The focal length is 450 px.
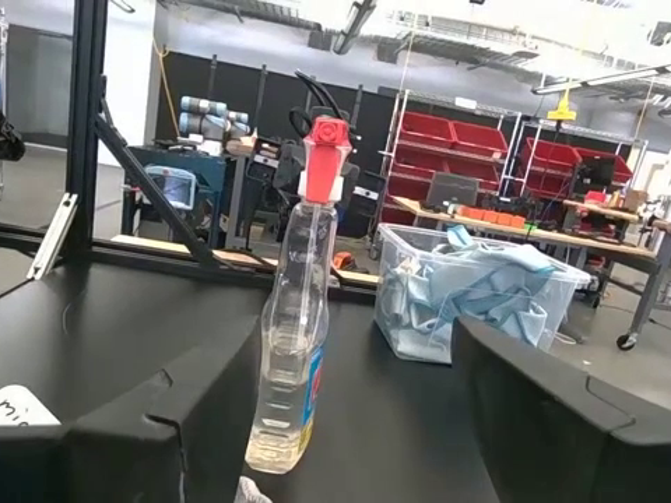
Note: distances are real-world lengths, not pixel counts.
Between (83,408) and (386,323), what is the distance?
399 mm

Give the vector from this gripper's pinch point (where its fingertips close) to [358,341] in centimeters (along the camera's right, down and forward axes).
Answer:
(2.5, 10.4, 51.1)

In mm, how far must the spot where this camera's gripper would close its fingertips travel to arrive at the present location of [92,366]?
417

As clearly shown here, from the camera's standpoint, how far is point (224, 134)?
9.259 ft

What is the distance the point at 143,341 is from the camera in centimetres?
50.2

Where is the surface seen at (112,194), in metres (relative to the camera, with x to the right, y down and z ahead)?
(-1.768, -0.448, 3.499)

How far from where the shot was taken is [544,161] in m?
4.267

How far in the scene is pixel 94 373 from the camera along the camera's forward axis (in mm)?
423

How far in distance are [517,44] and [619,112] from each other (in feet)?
4.868

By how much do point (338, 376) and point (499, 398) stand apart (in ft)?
1.474

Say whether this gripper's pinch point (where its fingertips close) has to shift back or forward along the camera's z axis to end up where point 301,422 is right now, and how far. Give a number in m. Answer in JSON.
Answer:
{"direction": "forward", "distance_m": 0.229}

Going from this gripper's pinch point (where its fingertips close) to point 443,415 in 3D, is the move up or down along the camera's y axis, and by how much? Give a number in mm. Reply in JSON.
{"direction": "down", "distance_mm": 154}

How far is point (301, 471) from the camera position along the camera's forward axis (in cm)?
35.5

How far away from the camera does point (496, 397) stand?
83 mm

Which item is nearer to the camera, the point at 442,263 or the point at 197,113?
the point at 442,263

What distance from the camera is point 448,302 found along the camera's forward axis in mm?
581

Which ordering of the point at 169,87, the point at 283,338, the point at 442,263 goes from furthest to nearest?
1. the point at 169,87
2. the point at 442,263
3. the point at 283,338

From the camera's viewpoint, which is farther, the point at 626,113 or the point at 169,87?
the point at 626,113

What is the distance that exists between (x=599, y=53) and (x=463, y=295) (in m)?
5.326

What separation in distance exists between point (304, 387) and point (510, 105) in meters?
5.492

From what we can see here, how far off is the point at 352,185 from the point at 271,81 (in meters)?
4.088

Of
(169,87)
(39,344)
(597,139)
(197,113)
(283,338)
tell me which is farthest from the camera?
(597,139)

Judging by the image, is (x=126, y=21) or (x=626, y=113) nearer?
(x=126, y=21)

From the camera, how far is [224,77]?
4.306m

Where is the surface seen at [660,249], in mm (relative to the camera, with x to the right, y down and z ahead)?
(2304, -15, 3291)

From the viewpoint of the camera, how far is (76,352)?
452mm

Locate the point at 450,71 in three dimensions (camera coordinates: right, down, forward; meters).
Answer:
(1.270, -1.989, 5.066)
